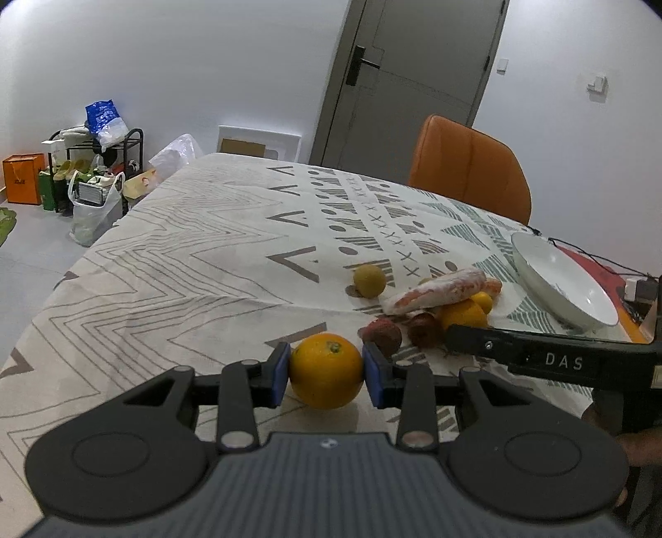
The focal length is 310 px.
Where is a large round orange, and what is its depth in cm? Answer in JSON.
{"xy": [325, 365], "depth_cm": 12.5}
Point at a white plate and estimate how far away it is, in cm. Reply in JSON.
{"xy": [550, 273], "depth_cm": 39.6}
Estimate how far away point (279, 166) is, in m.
0.469
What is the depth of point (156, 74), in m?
1.217
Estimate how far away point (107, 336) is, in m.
0.152
